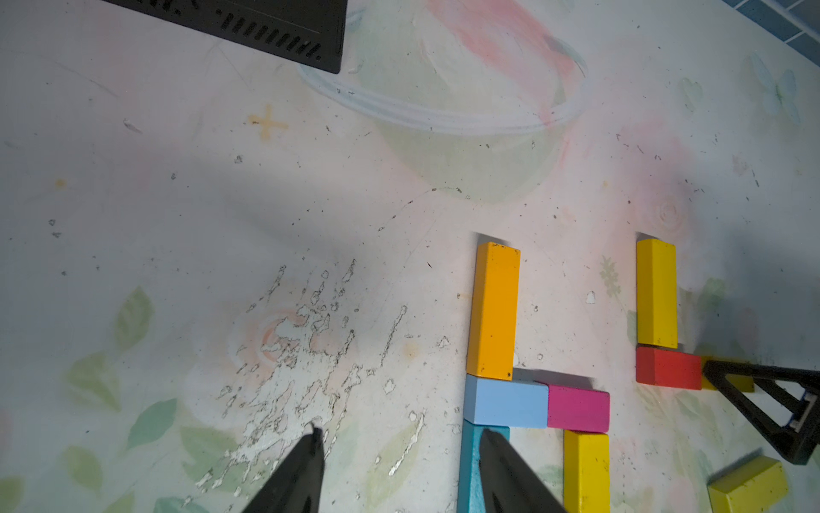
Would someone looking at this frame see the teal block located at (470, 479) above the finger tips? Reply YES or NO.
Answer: NO
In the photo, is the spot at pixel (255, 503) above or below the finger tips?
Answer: below
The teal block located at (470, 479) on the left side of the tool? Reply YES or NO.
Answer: NO
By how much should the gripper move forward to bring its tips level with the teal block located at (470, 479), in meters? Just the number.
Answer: 0.047
